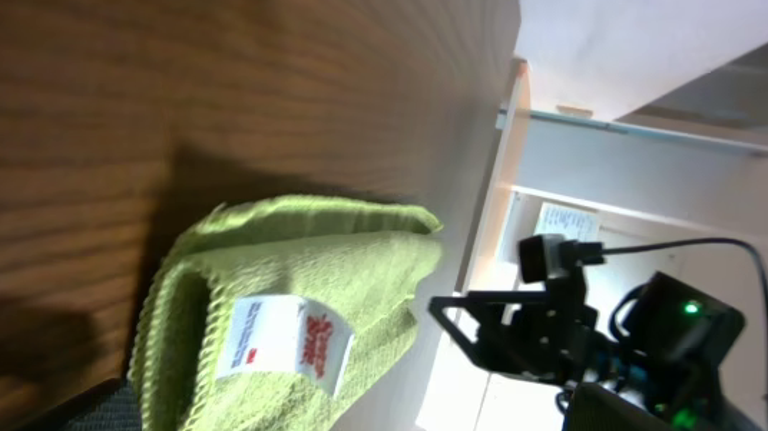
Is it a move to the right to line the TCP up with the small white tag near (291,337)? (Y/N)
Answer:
N
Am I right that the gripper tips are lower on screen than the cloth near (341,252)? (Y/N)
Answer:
Y.
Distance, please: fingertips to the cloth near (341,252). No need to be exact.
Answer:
Estimated at 88 millimetres.
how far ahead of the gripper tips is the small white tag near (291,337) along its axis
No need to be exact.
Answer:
Approx. 40 millimetres.
